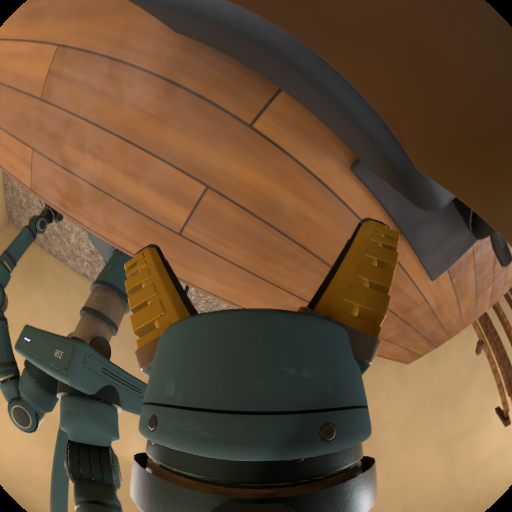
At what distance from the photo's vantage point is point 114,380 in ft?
1.075

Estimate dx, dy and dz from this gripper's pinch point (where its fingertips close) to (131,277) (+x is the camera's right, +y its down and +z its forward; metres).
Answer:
(-0.063, 0.013, -0.029)

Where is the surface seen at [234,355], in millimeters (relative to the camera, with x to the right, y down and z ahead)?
(-4, 20, 37)

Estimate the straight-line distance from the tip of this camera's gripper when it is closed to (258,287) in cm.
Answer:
13.0

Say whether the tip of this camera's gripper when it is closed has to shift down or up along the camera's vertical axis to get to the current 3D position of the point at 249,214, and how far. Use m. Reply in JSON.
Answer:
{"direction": "up", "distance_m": 0.034}

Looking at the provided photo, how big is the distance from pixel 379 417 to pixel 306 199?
2061 mm

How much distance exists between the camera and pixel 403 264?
21.8cm

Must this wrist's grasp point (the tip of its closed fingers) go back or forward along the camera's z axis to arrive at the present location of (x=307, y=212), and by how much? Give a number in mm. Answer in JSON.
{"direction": "forward", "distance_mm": 59}

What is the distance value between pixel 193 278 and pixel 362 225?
0.631ft

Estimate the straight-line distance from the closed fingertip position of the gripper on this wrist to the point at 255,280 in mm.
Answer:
120

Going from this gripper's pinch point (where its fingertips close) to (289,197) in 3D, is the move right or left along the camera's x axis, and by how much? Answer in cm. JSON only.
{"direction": "right", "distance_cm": 2.7}

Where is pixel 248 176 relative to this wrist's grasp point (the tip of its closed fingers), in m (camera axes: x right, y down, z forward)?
(-0.007, -0.061, 0.039)

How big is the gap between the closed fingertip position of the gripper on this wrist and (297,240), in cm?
8.9

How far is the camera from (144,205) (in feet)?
0.563

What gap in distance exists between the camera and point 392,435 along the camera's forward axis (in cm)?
97.9

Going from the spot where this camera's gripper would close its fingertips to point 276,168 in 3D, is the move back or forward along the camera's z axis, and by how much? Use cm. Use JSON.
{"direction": "forward", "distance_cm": 3.4}

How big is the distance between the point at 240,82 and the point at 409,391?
6.746 feet

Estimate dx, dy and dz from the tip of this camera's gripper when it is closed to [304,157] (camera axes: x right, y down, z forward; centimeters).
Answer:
(3.7, -7.4, 2.7)

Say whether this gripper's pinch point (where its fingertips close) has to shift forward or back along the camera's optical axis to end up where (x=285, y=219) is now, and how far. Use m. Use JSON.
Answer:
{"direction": "forward", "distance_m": 0.065}

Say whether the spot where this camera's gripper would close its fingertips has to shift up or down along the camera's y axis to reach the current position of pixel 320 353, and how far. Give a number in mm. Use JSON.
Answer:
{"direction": "down", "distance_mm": 24}
